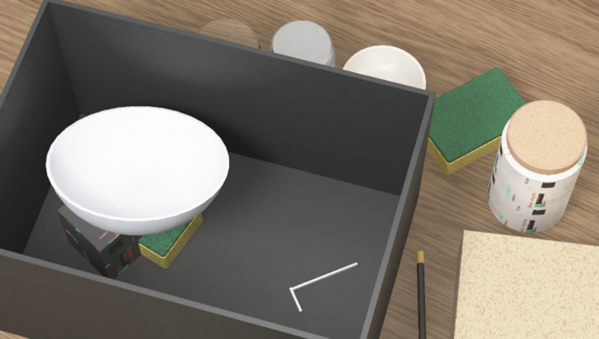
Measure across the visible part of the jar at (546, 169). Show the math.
Physical size ~ 8.1 cm
Edge pixels: (498, 151), (576, 181)
Size in pixels = sqrt((576 - 498)**2 + (181 - 151)**2) = 84 px
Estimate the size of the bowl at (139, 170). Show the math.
Physical size ~ 16.8 cm
Edge pixels: (47, 170), (227, 170)
Size in pixels = 227 - 47 = 180 px
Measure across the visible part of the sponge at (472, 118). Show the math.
Physical size ~ 7.7 cm
Edge pixels: (455, 88), (490, 151)
Size in pixels = sqrt((490 - 455)**2 + (151 - 88)**2) = 72 px
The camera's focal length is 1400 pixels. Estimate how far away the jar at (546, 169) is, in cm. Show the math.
Distance = focal length * physical size / size in pixels = 1400 * 8.1 / 84 = 135.0 cm
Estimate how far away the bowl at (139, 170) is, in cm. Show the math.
Distance = focal length * physical size / size in pixels = 1400 * 16.8 / 180 = 130.7 cm
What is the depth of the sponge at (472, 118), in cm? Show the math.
Distance = focal length * physical size / size in pixels = 1400 * 7.7 / 72 = 149.7 cm
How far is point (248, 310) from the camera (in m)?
1.411
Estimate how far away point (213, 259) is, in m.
1.436
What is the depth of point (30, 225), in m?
1.441
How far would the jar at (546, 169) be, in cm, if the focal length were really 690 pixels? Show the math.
Distance = focal length * physical size / size in pixels = 690 * 8.1 / 84 = 66.5 cm
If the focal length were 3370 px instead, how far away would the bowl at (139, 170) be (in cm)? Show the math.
Distance = focal length * physical size / size in pixels = 3370 * 16.8 / 180 = 314.5 cm
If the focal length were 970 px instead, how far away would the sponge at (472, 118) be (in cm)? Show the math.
Distance = focal length * physical size / size in pixels = 970 * 7.7 / 72 = 103.7 cm
